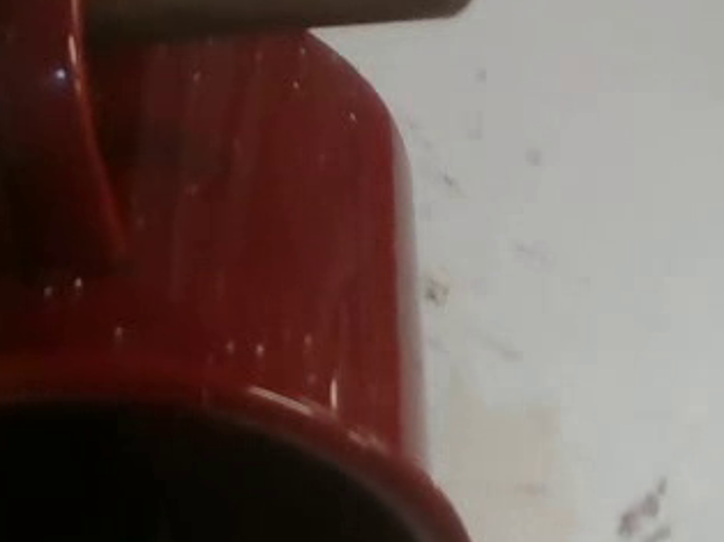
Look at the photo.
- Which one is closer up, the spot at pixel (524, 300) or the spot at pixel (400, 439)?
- The spot at pixel (400, 439).
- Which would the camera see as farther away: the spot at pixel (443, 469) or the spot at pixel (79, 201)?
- The spot at pixel (443, 469).
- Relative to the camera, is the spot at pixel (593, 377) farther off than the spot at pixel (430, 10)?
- Yes.
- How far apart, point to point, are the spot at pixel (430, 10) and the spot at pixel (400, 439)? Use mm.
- 53 millimeters.
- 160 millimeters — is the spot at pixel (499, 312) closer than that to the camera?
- No.
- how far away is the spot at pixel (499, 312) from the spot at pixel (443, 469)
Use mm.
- 56 millimeters.
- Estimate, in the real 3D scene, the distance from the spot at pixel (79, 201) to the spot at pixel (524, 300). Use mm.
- 238 millimeters.
